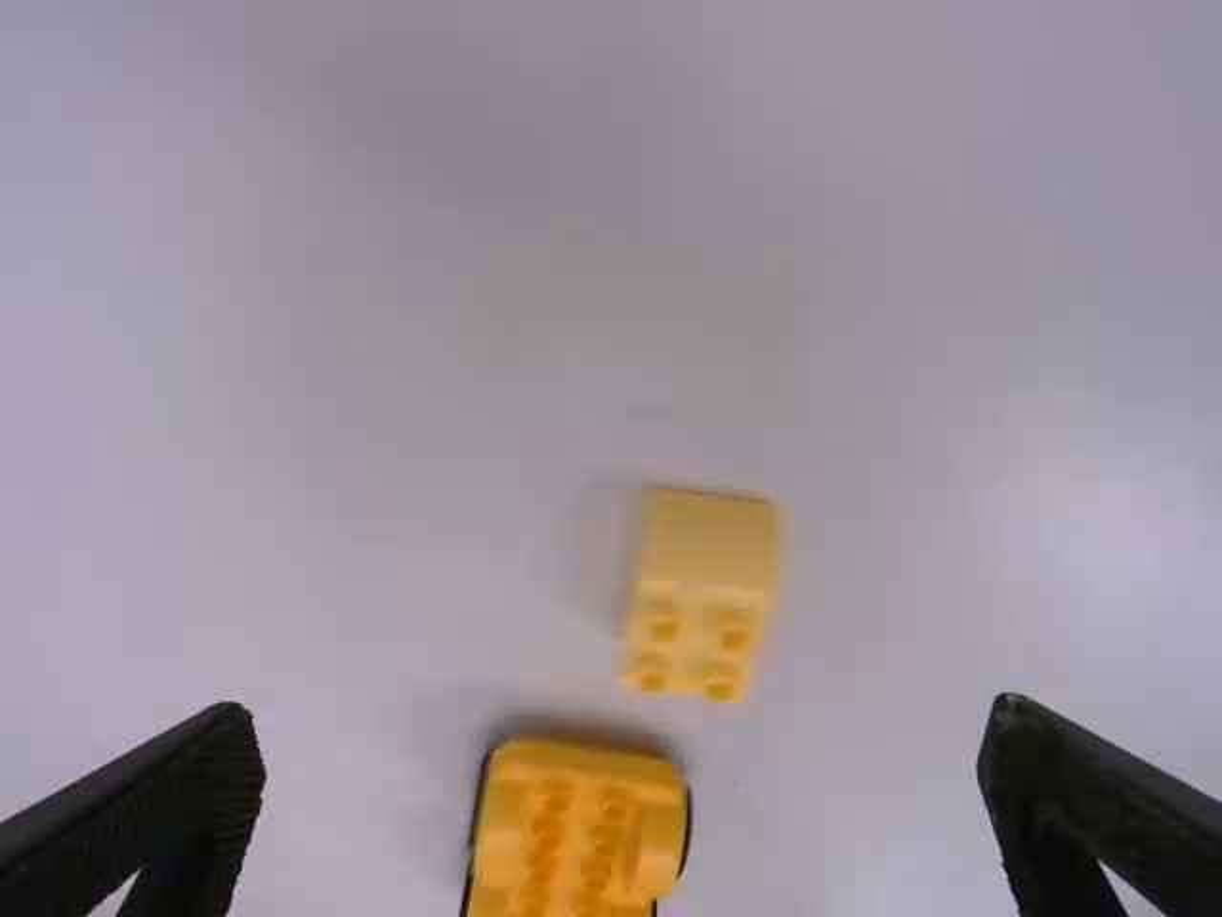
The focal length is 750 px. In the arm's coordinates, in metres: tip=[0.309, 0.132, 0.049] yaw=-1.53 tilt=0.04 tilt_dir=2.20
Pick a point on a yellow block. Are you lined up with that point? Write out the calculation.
Yellow block: at (705, 591)
Going straight down, the gripper lands at: (631, 445)
Error right in the picture ≈ 0.017 m
Error up in the picture ≈ -0.028 m
Picture right, in the arm's axes = (cos(yaw), sin(yaw)) = (cos(-1.53), sin(-1.53)) = (0.041, -0.999)
Picture up, in the arm's axes = (-sin(yaw), cos(yaw)) = (0.999, 0.041)
Move = error right · picture right + error up · picture up = 0.017 · (0.041, -0.999) + (-0.028) · (0.999, 0.041) = (-0.027, -0.018) m
New position = tip + move = (0.309, 0.132) + (-0.027, -0.018) = (0.282, 0.114) m
Distance to move = √((-0.027)² + (-0.018)²) = 0.032 m
Lined up (within 0.02 m)? 0.032 ≥ 0.02, so no
